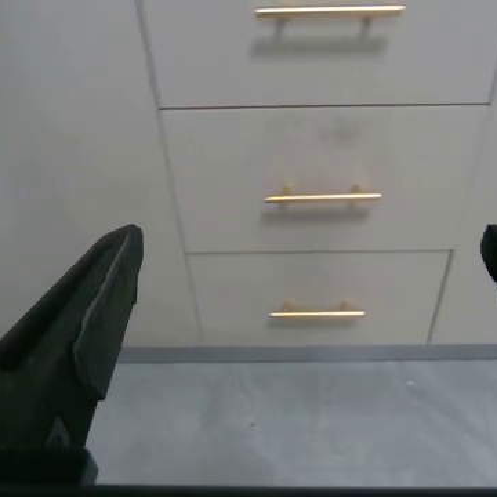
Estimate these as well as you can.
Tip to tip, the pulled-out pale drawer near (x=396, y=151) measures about thirty-nine centimetres.
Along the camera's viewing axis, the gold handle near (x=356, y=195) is sixty centimetres out.
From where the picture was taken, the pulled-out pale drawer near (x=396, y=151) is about fifty-seven centimetres away.
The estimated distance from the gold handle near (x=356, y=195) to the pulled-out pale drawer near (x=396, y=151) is seven centimetres.
